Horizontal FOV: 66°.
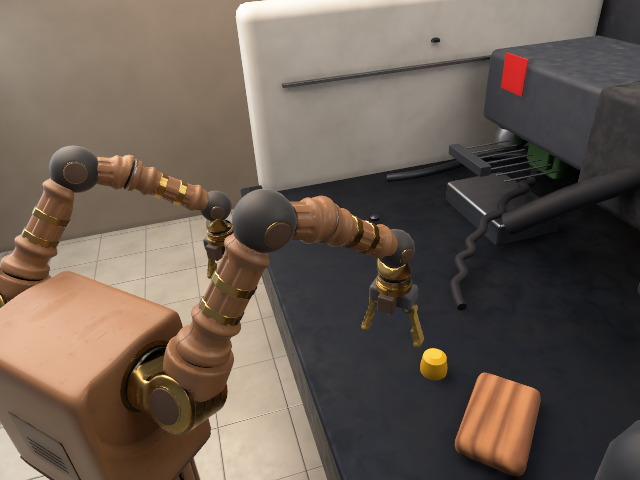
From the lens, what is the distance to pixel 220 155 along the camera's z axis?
11.084ft

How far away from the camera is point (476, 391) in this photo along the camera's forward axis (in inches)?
46.70

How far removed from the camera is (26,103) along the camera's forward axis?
288.5 cm

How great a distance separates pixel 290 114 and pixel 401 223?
65.3 cm

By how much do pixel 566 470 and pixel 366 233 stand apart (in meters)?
0.716

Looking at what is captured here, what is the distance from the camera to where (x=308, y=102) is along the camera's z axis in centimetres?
206.3

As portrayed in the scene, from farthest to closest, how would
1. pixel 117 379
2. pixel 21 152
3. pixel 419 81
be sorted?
pixel 21 152
pixel 419 81
pixel 117 379

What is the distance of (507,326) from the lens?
4.691ft

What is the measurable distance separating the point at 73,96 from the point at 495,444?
293.1 cm

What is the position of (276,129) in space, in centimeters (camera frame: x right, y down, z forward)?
(-18.4, -46.7, 208.4)

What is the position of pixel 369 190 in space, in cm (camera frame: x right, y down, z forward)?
(22.0, -22.0, 219.0)

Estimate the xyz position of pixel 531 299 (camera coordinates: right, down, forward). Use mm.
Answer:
(653, 184, 1522)

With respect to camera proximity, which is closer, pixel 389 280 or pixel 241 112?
pixel 389 280

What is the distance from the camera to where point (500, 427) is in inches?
43.16

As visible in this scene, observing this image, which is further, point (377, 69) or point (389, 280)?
point (377, 69)

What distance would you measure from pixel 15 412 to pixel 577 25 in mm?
2527

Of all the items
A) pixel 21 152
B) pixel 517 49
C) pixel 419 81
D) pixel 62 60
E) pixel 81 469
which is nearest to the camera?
pixel 81 469

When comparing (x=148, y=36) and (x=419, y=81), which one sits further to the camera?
(x=148, y=36)

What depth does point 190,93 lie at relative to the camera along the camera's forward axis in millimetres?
3115

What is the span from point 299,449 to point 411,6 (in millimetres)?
1817

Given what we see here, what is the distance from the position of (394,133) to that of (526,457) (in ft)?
5.047

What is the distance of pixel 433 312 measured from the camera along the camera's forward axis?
1498mm

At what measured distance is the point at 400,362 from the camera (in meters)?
1.338
